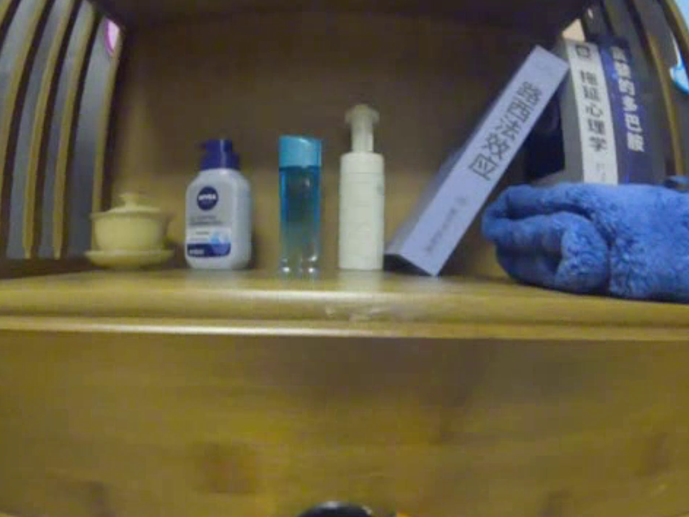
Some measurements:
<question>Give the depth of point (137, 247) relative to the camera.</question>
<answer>17.5in</answer>
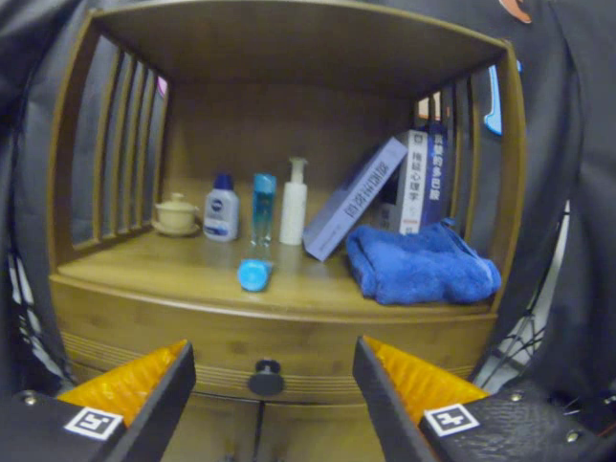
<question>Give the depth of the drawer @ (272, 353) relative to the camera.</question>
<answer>11.4in</answer>
